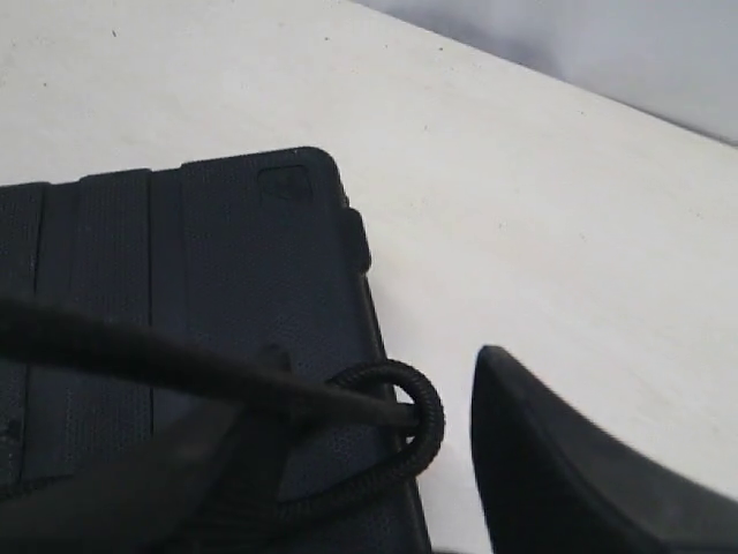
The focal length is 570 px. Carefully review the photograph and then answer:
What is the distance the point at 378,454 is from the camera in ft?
0.549

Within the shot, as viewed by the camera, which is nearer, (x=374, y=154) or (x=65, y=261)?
(x=65, y=261)

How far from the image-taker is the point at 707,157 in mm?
319

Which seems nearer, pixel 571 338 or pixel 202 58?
pixel 571 338

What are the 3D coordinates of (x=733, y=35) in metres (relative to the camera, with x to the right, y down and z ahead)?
(0.185, -0.110, 0.289)

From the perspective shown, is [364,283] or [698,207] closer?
[364,283]

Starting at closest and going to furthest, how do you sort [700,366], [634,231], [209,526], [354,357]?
[209,526], [354,357], [700,366], [634,231]

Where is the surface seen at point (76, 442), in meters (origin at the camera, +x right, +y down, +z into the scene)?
(-0.087, 0.057, 0.172)

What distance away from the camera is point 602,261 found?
28.2 centimetres

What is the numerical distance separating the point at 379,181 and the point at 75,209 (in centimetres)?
14.9

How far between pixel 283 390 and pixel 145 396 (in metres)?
0.095

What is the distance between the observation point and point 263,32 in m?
0.370

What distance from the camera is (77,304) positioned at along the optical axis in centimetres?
19.6

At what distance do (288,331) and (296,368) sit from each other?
1.3cm

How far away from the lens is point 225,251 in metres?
0.208

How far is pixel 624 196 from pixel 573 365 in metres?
0.104

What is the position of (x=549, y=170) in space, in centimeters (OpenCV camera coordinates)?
(9.9, -4.6, 31.2)

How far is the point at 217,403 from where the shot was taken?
0.090m

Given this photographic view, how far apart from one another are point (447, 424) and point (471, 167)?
14.2 centimetres

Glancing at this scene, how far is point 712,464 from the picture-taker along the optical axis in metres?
0.232

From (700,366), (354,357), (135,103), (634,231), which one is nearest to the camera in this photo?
(354,357)

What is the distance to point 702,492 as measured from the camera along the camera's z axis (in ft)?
0.219

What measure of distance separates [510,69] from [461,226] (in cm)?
12.5
